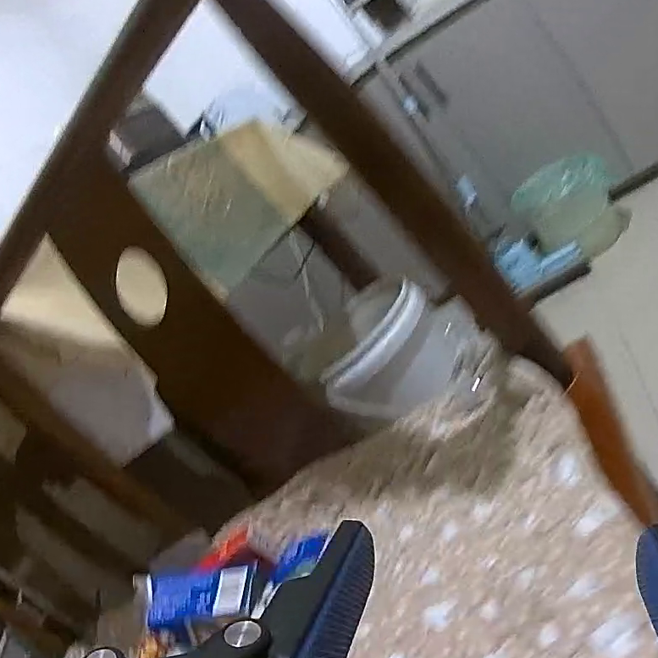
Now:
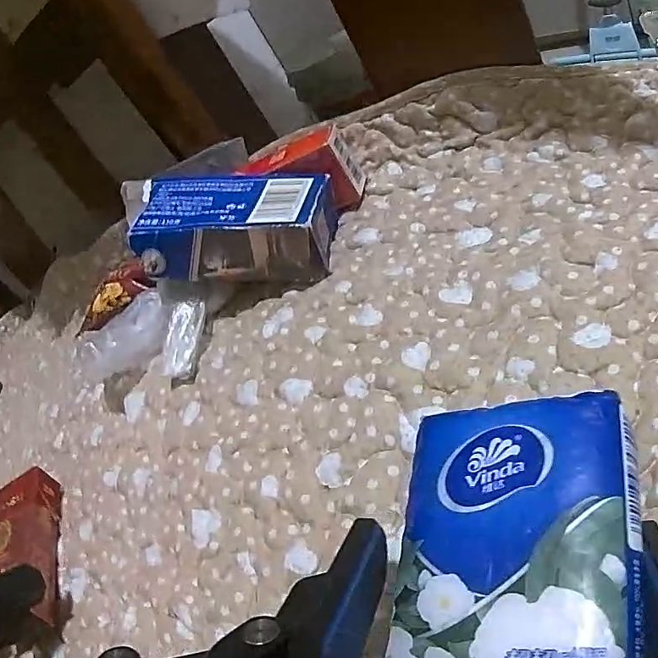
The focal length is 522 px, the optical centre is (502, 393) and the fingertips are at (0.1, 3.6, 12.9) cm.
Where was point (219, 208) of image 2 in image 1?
[195, 601]
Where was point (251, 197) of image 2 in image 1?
[213, 590]
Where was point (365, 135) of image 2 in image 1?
[274, 520]
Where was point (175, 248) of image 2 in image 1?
[178, 629]
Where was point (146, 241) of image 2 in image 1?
[159, 625]
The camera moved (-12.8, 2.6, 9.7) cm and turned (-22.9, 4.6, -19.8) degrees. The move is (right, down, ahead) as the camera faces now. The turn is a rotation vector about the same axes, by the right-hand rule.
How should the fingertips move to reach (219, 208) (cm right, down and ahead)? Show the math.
Same point in image 1: (195, 601)
Lens distortion: too large to triangulate
Depth ≈ 20.9 cm
Right of the camera ≈ -13.4 cm
Down from the camera ≈ -8.7 cm
From the fingertips = (right, down, depth) - fingertips = (-13.4, -8.7, 20.9) - (0.1, 3.6, 12.9) = (-13.5, -12.3, 8.0) cm
Between the fingers? no
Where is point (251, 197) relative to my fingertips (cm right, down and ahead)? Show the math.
Same point in image 1: (213, 590)
Lens distortion: too large to triangulate
Depth ≈ 21.5 cm
Right of the camera ≈ -11.9 cm
Down from the camera ≈ -9.3 cm
From the fingertips = (right, down, depth) - fingertips = (-11.9, -9.3, 21.5) - (0.1, 3.6, 12.9) = (-12.0, -12.9, 8.6) cm
Between the fingers? no
